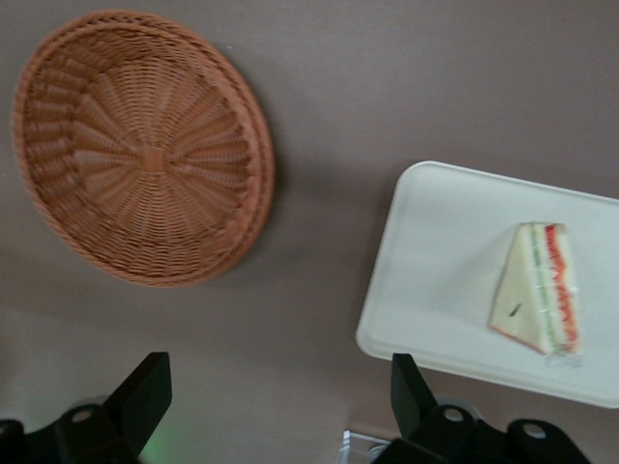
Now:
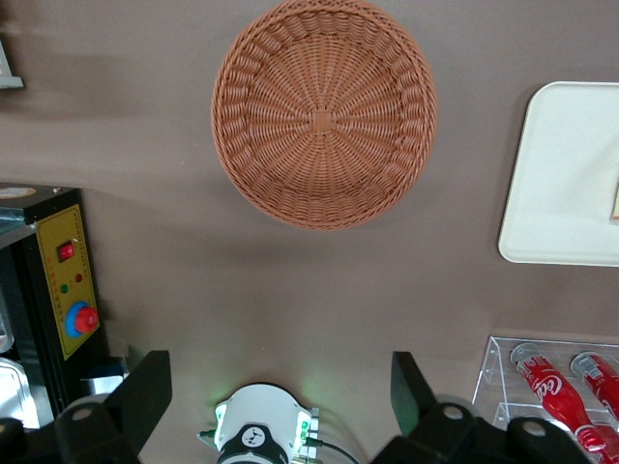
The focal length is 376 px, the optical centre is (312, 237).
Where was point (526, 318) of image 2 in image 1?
[388, 417]
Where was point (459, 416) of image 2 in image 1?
on the gripper
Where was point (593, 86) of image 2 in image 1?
[473, 173]
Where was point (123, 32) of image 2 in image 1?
out of view
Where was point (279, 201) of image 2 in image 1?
[98, 242]
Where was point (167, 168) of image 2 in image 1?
out of view
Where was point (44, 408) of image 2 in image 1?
out of view
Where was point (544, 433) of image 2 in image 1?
on the gripper
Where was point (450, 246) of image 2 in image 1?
[304, 323]
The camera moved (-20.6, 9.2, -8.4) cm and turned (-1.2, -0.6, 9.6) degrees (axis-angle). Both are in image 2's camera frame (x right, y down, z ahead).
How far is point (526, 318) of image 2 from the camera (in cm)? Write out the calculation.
In image 1: (388, 417)
Lens distortion: small
With the camera's turn undone = (388, 417) rotated by (1.2, 0.6, -9.6) degrees = (419, 393)
Shift in x = 419 - 526 = -107 px
Pixels from centre = 419 - 312 = 107 px
Depth = (focal length × move right - pixels from centre × move ahead) / shift = (376 × (-20.6) - 107 × (-8.4)) / (-107) = (-7745.6 - (-898.8)) / (-107) = -6846.8 / (-107) = 64.0 cm
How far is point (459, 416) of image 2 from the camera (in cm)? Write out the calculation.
In image 1: it moves with the camera, so can't triangulate
Depth by eye ≈ 10.1 cm
